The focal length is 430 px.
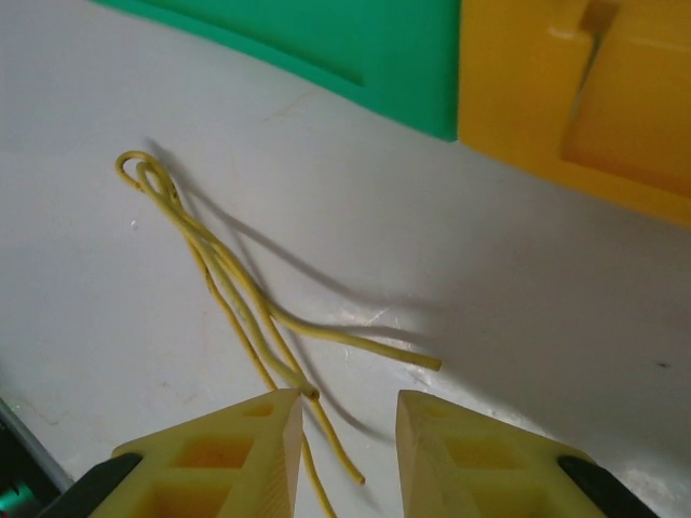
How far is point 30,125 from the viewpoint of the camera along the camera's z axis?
203mm

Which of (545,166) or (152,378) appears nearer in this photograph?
(545,166)

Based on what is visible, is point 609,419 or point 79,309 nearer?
point 609,419

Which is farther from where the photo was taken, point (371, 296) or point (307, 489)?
point (307, 489)

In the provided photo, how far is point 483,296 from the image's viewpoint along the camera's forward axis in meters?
0.10

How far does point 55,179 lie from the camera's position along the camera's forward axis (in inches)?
7.82

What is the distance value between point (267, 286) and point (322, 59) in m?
0.08

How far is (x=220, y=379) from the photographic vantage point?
0.515 feet

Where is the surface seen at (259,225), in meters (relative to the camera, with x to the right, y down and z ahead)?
(-0.027, -0.011, 0.136)

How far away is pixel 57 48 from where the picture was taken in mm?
182

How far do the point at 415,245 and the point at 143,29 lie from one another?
0.13 metres

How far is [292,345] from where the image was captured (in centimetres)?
13.6

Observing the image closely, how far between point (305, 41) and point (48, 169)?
0.18m

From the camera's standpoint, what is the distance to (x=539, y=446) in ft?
0.22

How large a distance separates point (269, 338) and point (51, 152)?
0.481ft

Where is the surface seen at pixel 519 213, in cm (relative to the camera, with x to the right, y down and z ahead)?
(4.0, -1.0, 9.5)

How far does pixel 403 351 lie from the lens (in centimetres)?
11.5
